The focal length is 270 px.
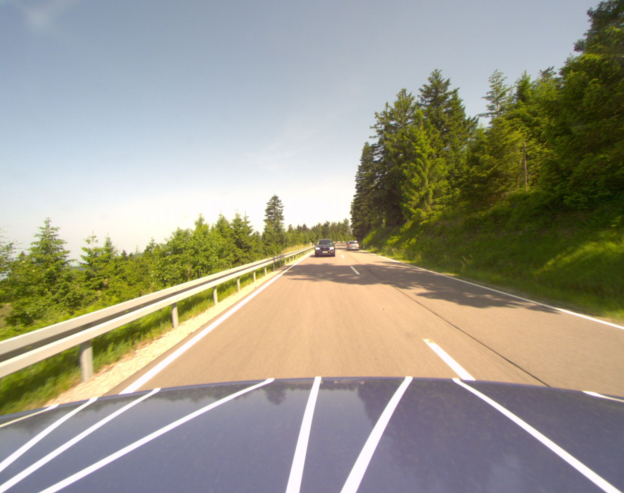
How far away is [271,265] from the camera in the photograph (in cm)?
1406

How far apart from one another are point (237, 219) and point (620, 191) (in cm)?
4140

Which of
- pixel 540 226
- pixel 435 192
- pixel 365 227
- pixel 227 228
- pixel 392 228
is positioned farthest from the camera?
pixel 365 227

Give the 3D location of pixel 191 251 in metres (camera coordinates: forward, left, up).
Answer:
(27.01, 11.92, -0.53)

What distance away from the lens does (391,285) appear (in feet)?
31.6

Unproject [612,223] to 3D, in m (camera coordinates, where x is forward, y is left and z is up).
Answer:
(8.82, -10.13, 0.76)

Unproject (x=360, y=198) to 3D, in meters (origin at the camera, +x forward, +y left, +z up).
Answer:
(74.58, -13.72, 13.39)

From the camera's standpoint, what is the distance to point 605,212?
29.9 ft

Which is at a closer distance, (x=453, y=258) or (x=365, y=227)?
(x=453, y=258)

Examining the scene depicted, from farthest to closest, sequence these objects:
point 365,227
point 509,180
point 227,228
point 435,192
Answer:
point 365,227 > point 227,228 > point 435,192 > point 509,180

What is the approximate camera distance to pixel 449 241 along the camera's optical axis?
18.8m

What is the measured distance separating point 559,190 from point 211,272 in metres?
26.1

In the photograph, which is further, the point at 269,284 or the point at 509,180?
the point at 509,180

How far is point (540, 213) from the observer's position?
11.8 m

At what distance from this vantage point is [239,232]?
4322cm

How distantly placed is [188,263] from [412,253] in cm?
2119

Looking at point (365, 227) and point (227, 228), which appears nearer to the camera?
point (227, 228)

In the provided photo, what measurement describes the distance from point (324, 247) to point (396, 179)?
18007mm

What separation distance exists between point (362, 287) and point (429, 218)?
19872 millimetres

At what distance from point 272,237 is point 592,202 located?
58.8 m

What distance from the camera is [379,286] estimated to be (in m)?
9.40

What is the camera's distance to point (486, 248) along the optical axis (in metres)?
13.9

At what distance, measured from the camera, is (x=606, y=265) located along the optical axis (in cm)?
770
